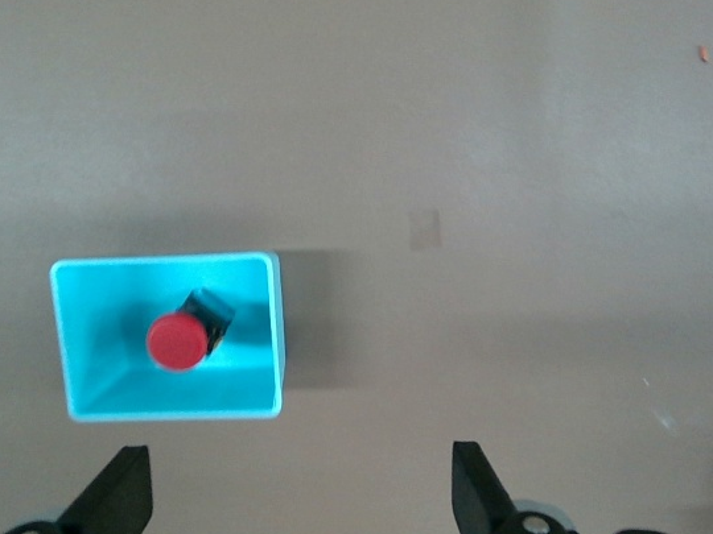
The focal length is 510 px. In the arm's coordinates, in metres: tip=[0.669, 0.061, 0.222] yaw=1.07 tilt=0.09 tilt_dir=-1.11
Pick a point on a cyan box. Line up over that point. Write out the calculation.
Cyan box: at (108, 299)
Spot straight below the gripper: (338, 296)
Offset right in the image ≈ -0.171 m
Offset up in the image ≈ 0.004 m
Image right, in the arm's axes = (cos(yaw), sin(yaw)) = (cos(1.07), sin(1.07)) = (0.480, 0.877)
Image up, in the arm's axes = (-sin(yaw), cos(yaw)) = (-0.877, 0.480)
Move = offset right × image right + offset up × image up = -0.171 × (0.480, 0.877) + 0.004 × (-0.877, 0.480) = (-0.086, -0.148) m
Goal = tip + move = (0.669, 0.061) + (-0.086, -0.148) = (0.583, -0.087) m
Distance to move = √((-0.086)² + (-0.148)²) = 0.171 m
Lined up before moving (within 0.02 m)? 0.171 ≥ 0.02, so no
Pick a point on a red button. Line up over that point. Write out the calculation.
Red button: at (178, 343)
Spot straight below the gripper: (338, 296)
Offset right in the image ≈ -0.097 m
Offset up in the image ≈ -0.011 m
Image right, in the arm's axes = (cos(yaw), sin(yaw)) = (cos(1.07), sin(1.07)) = (0.480, 0.877)
Image up, in the arm's axes = (-sin(yaw), cos(yaw)) = (-0.877, 0.480)
Move = offset right × image right + offset up × image up = -0.097 × (0.480, 0.877) + (-0.011) × (-0.877, 0.480) = (-0.037, -0.090) m
Goal = tip + move = (0.669, 0.061) + (-0.037, -0.090) = (0.632, -0.029) m
Distance to move = √((-0.037)² + (-0.090)²) = 0.097 m
Lined up before moving (within 0.02 m)? 0.097 ≥ 0.02, so no
